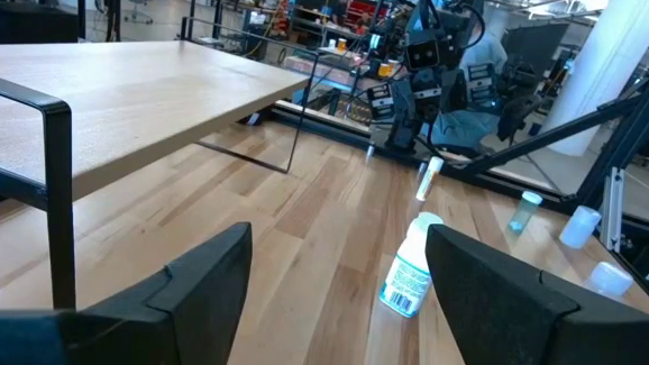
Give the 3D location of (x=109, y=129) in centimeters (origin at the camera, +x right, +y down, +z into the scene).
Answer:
(-11.6, -2.8, 19.1)

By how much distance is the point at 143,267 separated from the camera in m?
0.308

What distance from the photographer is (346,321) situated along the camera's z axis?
31.5 centimetres

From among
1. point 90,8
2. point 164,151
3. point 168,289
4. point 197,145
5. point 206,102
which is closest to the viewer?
point 168,289

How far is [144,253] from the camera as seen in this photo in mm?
325

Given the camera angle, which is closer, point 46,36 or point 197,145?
point 197,145

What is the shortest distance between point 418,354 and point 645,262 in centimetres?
64.4

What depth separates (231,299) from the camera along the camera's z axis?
8.6cm

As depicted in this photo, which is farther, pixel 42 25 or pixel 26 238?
pixel 42 25

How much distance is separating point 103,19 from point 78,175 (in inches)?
203.79

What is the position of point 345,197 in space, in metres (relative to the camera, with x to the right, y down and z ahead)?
(0.030, 0.021, 0.531)

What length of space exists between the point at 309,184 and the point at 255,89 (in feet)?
0.703

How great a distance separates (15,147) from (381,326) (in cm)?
28.8

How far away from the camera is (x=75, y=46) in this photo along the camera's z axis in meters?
0.332

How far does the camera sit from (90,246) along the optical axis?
1.032 ft

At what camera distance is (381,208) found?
0.526 meters

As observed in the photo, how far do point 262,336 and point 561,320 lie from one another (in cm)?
25.6

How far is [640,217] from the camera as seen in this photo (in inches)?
28.50

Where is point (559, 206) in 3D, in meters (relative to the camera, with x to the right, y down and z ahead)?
(0.448, 0.045, 0.702)

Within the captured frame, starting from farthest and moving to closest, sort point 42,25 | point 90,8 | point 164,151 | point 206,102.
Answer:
point 90,8
point 42,25
point 206,102
point 164,151

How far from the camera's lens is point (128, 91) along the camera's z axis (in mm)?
253

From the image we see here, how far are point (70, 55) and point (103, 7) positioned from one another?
16.211 feet

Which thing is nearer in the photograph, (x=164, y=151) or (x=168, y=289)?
(x=168, y=289)
